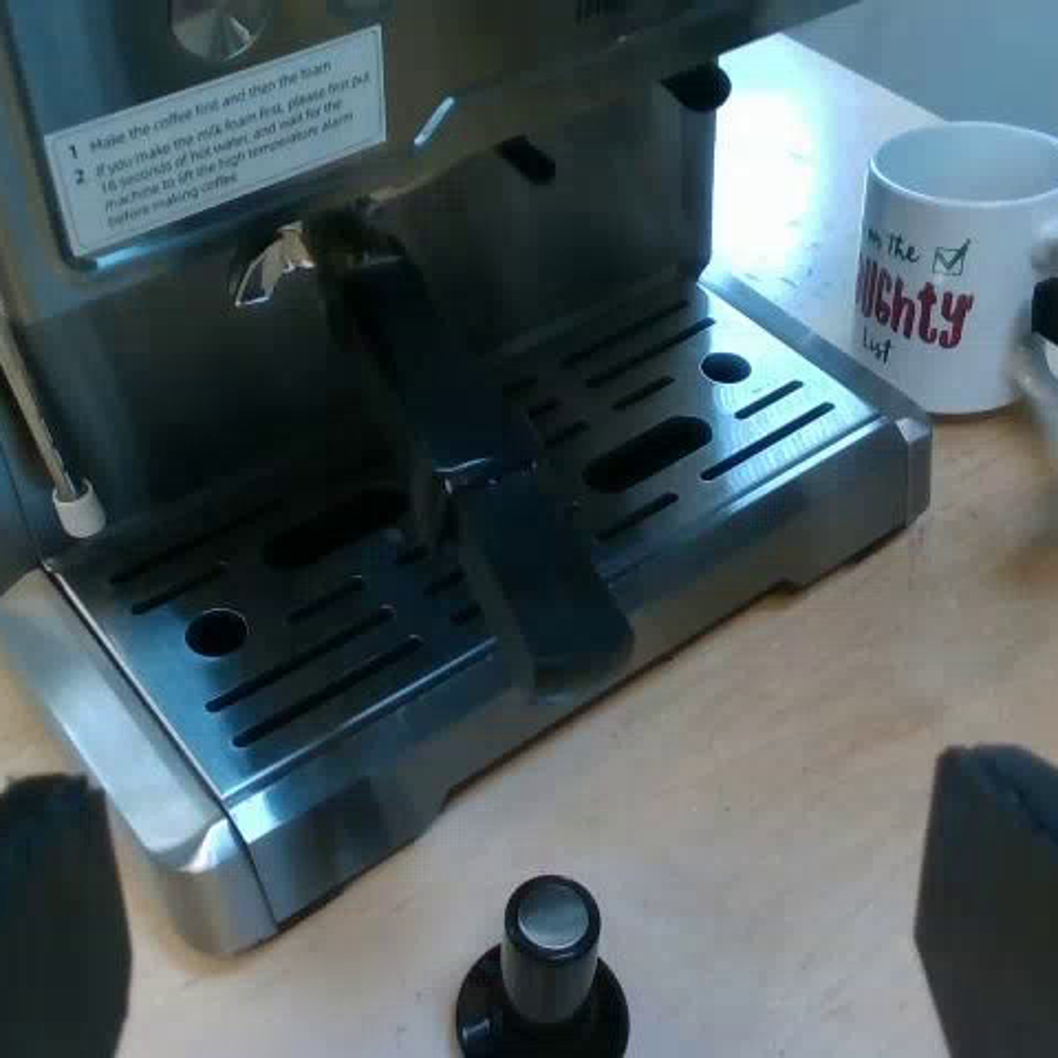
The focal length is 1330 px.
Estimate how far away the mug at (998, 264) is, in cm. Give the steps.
Real size ≈ 11.4 cm
Opposite edges: (984, 411), (1013, 126)
Apparent size = √((1013 − 984)² + (411 − 126)²) = 286 px
Depth = focal length × real size / apparent size = 1330 × 11.4 / 286 = 53.0 cm
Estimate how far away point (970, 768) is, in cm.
11.0
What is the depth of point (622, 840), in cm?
43.3
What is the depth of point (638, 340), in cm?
52.0
